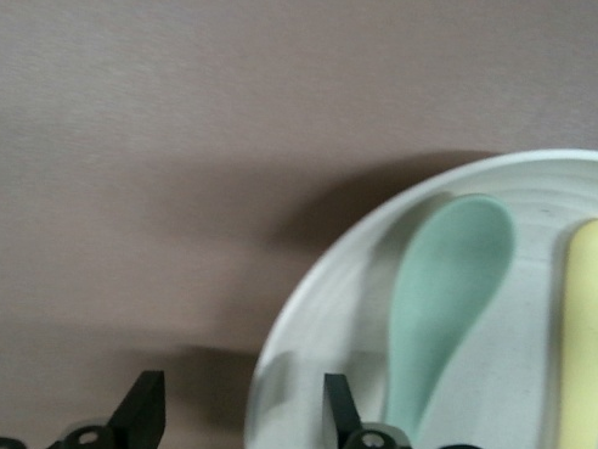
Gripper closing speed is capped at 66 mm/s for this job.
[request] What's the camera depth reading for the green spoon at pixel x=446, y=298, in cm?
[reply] 17.4 centimetres
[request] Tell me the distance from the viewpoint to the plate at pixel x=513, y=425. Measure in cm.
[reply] 19.3 centimetres
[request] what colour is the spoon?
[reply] pale mint green
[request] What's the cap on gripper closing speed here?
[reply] The gripper closing speed is capped at 66 mm/s.
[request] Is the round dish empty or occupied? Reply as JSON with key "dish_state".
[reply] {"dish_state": "occupied"}
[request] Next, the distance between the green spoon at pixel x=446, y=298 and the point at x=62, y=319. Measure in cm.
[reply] 14.1 centimetres
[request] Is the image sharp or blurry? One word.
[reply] Blurry
